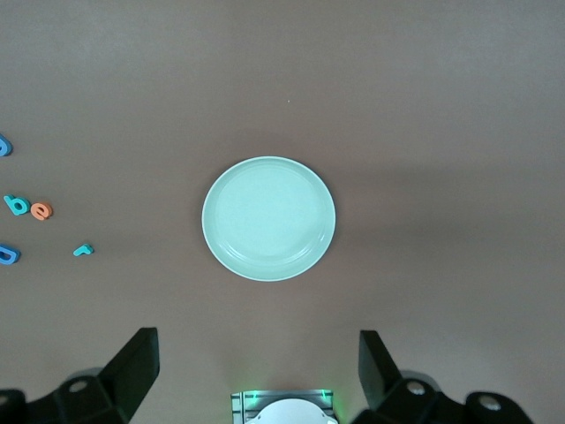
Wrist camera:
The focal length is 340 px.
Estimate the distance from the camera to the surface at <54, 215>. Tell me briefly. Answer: The camera is 51.9 cm from the surface at <54, 215>.
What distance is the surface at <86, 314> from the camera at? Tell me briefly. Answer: The camera is 58.0 cm from the surface at <86, 314>.
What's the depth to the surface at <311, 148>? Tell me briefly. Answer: The camera is 50.0 cm from the surface at <311, 148>.
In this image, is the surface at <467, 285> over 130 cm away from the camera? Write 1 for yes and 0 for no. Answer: 0
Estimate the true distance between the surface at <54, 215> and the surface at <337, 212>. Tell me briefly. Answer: Roughly 43.6 cm.
